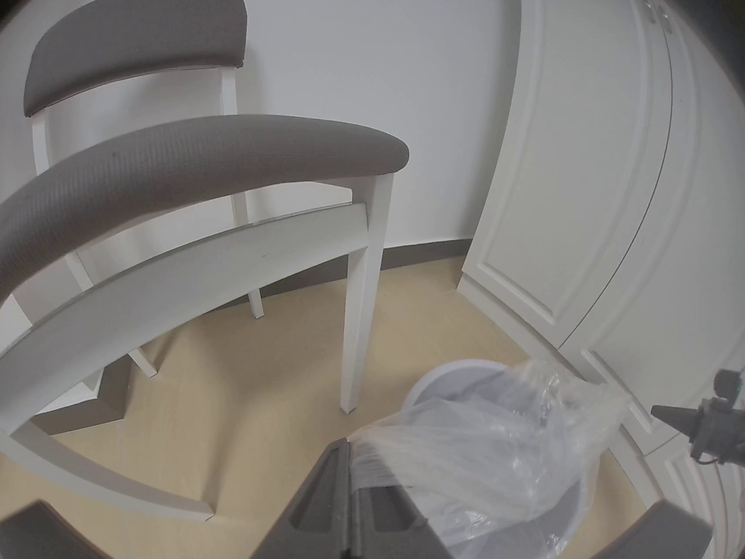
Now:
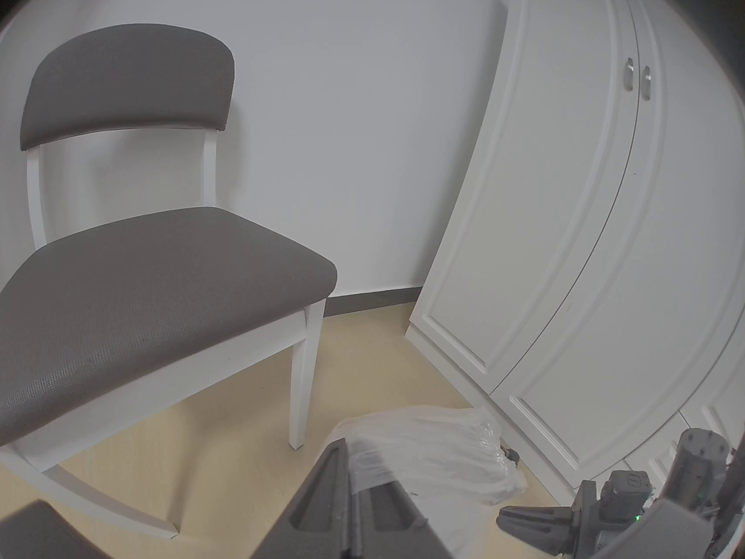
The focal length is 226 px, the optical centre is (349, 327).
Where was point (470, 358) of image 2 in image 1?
[535, 308]
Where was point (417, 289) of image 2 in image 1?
[467, 240]
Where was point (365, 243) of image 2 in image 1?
[406, 188]
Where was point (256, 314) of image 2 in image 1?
[305, 157]
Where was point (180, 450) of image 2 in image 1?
[217, 420]
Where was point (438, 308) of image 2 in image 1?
[495, 254]
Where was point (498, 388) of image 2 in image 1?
[568, 340]
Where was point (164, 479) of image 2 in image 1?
[200, 453]
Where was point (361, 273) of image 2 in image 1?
[407, 223]
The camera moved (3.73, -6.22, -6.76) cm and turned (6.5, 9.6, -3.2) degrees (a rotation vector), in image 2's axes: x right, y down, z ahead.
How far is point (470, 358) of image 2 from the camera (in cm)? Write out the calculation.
In image 1: (535, 308)
Lens distortion: too large to triangulate
Estimated depth: about 65.9 cm
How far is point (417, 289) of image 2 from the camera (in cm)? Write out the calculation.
In image 1: (467, 240)
Lens distortion: too large to triangulate
Estimated depth: about 113.8 cm
